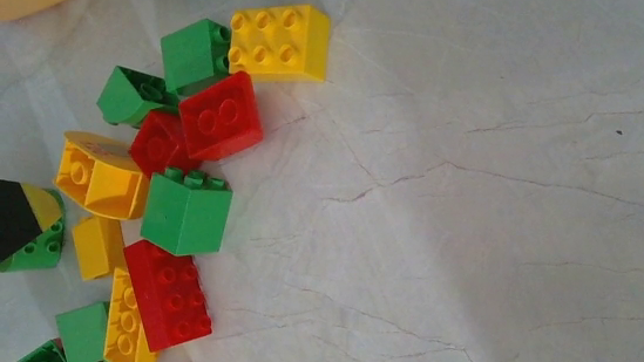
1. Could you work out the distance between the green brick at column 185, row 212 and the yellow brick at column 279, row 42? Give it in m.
~0.100 meters
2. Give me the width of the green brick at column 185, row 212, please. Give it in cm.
4.3 centimeters
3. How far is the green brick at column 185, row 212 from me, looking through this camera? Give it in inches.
It's roughly 9.6 inches from the lens.
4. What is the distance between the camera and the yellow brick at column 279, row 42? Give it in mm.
Close to 222 millimeters.
